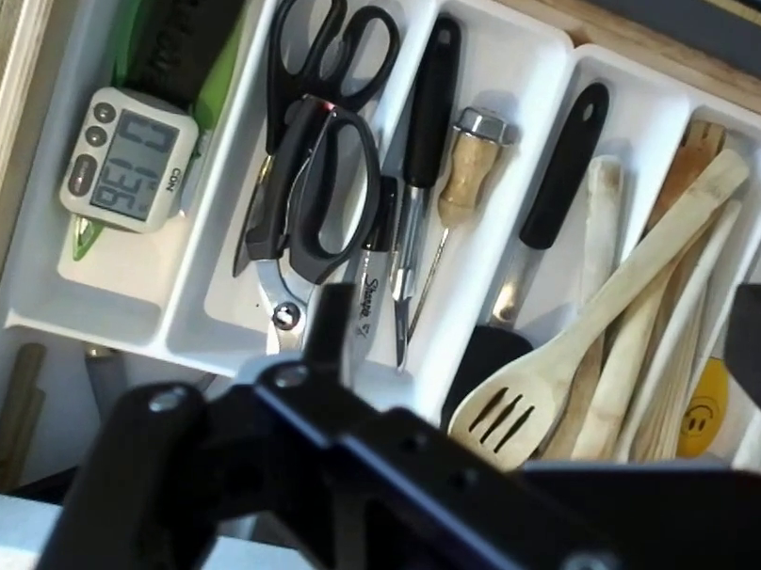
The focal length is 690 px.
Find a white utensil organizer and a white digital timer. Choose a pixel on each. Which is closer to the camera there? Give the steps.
White utensil organizer: at (151, 300), depth ~ 46.9 cm
White digital timer: at (134, 148), depth ~ 41.8 cm
Comparison: 41.8 < 46.9
Closer: white digital timer
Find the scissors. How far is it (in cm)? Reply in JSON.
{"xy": [314, 82], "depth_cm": 43.7}
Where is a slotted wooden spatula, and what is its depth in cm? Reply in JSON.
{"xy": [506, 416], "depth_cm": 47.5}
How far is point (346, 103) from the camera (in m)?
0.452
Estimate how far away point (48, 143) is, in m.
0.396
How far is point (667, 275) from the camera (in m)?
0.480
